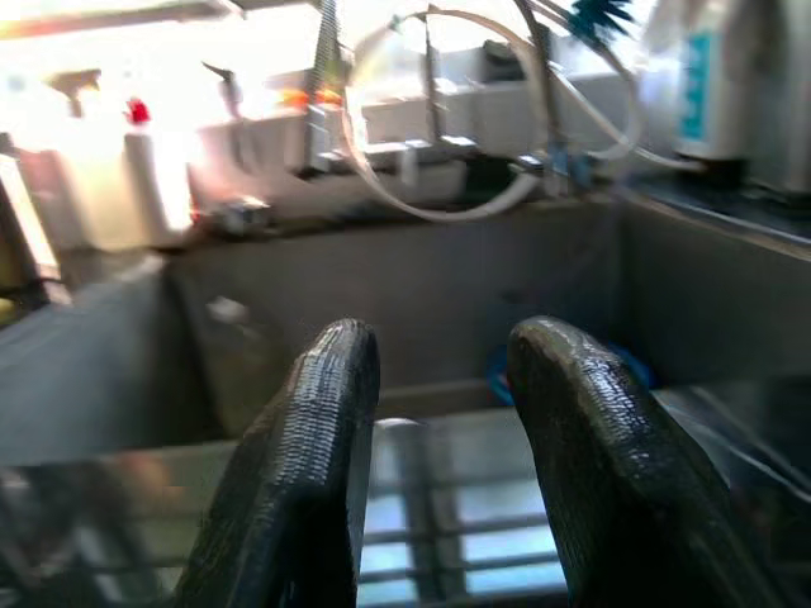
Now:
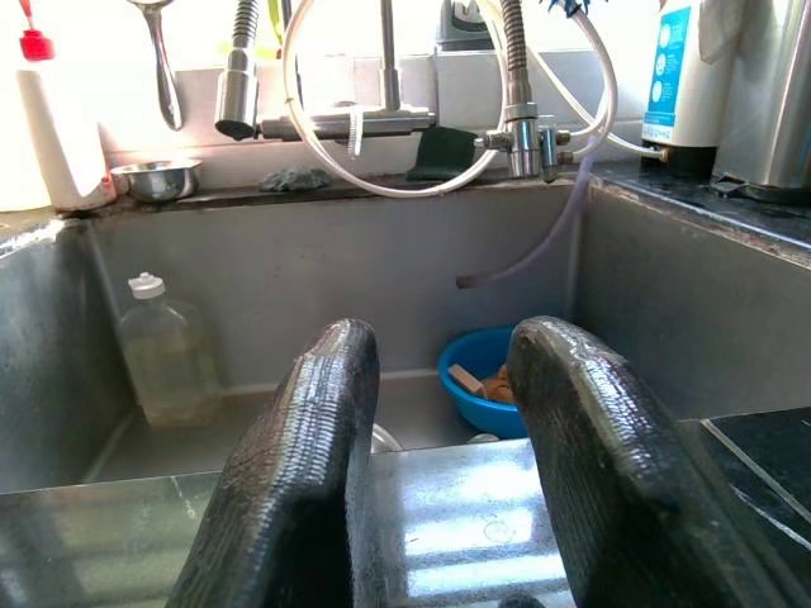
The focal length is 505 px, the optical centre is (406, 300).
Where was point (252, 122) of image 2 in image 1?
[317, 164]
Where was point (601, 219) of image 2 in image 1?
[638, 232]
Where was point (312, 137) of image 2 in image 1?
[367, 172]
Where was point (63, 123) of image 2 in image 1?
[159, 173]
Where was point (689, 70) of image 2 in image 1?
[715, 87]
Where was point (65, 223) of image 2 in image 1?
[160, 257]
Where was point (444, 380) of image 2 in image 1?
[495, 389]
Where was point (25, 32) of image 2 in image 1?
[128, 102]
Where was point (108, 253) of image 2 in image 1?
[194, 282]
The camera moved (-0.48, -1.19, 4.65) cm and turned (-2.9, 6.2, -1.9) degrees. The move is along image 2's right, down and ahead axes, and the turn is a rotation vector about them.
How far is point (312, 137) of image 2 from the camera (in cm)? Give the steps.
Match in image 1: (367, 172)
Lens distortion: small
Without the rotation = (367, 172) rotated by (2.9, -6.2, 1.9) degrees = (315, 140)
Shift in x = 315 - 312 = 3 px, too small to triangulate
Estimated depth ≈ 49.8 cm
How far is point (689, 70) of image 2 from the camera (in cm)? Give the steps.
Match in image 1: (715, 87)
Lens distortion: small
Without the rotation = (715, 87) rotated by (2.9, -6.2, 1.9) degrees = (657, 79)
Shift in x = 657 - 689 = -32 px
Pixels from centre = 657 - 406 = 251 px
Depth = (focal length · move right - pixels from centre · move ahead) / shift = (505 · (-0.48) - 251 · 4.65) / (-32) = (-242.4 - 1167.15) / (-32) = -1409.55 / (-32) = 44.0 cm
